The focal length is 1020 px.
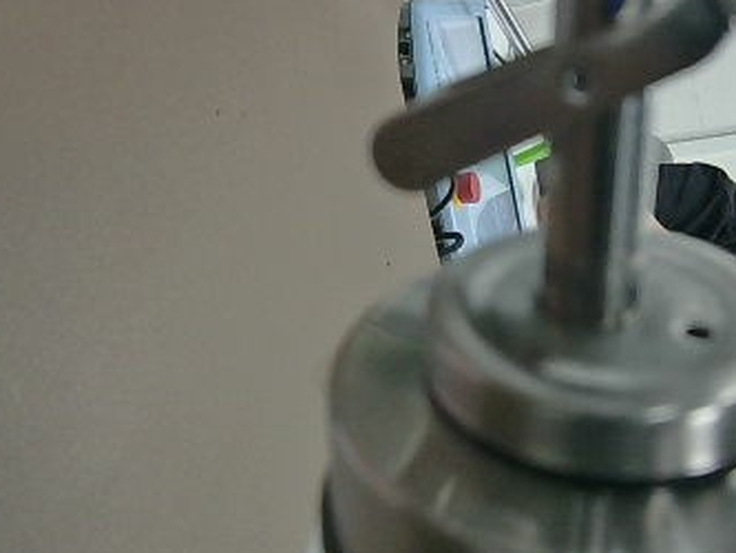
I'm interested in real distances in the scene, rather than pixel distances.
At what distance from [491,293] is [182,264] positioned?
0.808 feet

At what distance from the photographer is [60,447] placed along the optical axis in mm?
330

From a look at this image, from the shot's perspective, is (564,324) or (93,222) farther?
(93,222)

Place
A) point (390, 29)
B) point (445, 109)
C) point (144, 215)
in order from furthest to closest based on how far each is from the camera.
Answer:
point (390, 29) → point (144, 215) → point (445, 109)

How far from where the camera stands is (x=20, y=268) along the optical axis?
0.319m

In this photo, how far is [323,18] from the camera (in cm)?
52.7

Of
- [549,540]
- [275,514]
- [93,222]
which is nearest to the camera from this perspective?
[549,540]

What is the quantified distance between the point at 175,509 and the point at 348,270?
0.180m

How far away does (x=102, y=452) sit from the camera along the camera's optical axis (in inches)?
13.64

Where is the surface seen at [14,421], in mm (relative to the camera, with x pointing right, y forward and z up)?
(-102, 313, -41)

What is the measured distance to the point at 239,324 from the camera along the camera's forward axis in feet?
1.406

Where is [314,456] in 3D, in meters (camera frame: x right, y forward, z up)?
(-0.023, 0.478, -0.081)

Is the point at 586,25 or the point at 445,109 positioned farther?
the point at 445,109

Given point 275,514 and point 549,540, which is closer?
point 549,540

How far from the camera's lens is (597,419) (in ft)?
0.459

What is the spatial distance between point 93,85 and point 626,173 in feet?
0.819

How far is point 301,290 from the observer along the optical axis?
1.578 ft

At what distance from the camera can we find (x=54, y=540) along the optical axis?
12.75 inches

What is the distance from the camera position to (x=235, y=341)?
42.6 cm

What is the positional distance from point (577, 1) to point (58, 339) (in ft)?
0.760

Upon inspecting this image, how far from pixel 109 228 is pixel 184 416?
0.254 feet

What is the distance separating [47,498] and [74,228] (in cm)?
8.4

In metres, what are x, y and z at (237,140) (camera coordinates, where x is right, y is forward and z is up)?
(-0.055, 0.439, 0.058)
